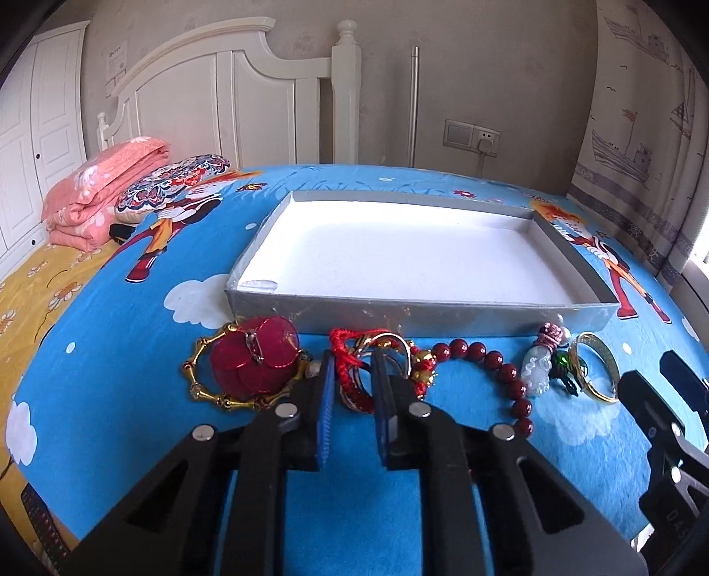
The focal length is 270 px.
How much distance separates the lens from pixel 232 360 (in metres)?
0.124

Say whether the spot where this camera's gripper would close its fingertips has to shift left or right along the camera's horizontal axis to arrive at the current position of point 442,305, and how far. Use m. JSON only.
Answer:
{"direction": "right", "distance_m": 0.048}

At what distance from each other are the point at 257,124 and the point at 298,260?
81.3 centimetres

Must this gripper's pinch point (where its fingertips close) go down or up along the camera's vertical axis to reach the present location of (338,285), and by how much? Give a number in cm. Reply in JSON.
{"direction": "up", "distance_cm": 4.0}

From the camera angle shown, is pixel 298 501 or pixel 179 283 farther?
pixel 179 283

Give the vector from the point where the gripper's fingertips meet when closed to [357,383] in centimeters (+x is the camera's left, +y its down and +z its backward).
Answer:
(-0.2, 0.7, 0.9)

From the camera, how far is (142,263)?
0.748ft

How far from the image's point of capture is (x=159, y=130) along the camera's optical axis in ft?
2.695

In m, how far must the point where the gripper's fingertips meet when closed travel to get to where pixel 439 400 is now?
0.051

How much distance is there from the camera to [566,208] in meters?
0.419

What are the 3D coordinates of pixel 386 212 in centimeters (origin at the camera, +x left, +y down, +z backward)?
(-3.5, -8.3, -27.7)

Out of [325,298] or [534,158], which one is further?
[534,158]

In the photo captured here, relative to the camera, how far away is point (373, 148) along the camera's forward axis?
2.554 feet

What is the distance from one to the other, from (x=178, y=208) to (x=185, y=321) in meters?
0.245

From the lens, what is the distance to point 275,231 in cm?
23.1

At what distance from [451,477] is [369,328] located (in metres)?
0.113

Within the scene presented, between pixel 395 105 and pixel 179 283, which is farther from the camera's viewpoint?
pixel 395 105

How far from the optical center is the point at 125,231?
1.740 feet

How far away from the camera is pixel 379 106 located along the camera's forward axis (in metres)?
0.692

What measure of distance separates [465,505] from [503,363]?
4.57 inches

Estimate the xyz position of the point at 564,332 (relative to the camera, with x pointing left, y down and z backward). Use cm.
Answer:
(-14.6, 2.8, -14.7)

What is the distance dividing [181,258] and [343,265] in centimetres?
16.5

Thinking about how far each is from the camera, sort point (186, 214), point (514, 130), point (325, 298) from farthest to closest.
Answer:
point (514, 130)
point (186, 214)
point (325, 298)

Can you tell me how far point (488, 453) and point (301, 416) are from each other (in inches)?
2.23

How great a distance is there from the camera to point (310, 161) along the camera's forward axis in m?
0.812

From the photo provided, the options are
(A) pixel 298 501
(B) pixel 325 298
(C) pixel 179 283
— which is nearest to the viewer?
(A) pixel 298 501

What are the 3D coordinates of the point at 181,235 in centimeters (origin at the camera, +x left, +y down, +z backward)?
(20.1, -6.6, -27.1)
